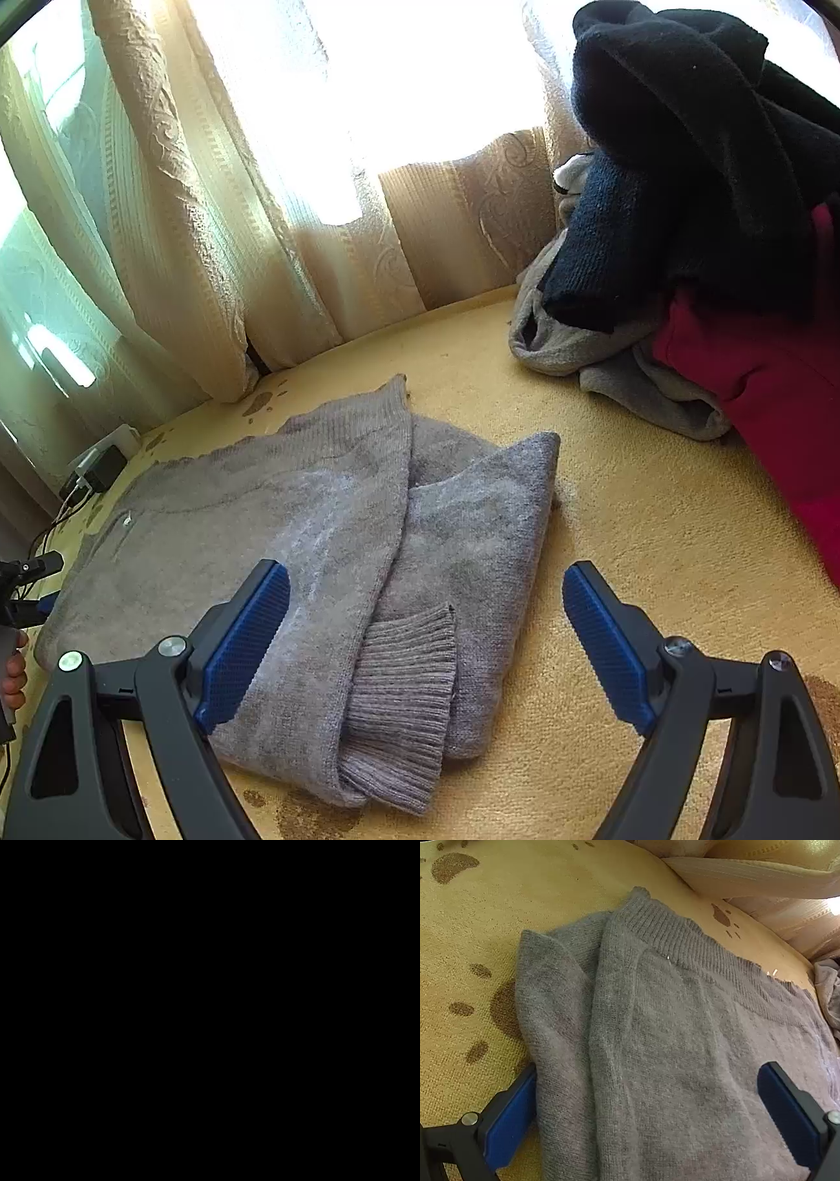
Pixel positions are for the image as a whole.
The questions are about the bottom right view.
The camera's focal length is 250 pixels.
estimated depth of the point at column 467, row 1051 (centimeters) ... 10.3
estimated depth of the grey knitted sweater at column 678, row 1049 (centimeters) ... 14.5
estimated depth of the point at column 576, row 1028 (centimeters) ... 12.1
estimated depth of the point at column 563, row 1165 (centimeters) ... 8.3
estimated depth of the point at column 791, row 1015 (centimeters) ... 26.3
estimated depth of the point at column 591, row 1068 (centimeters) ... 11.4
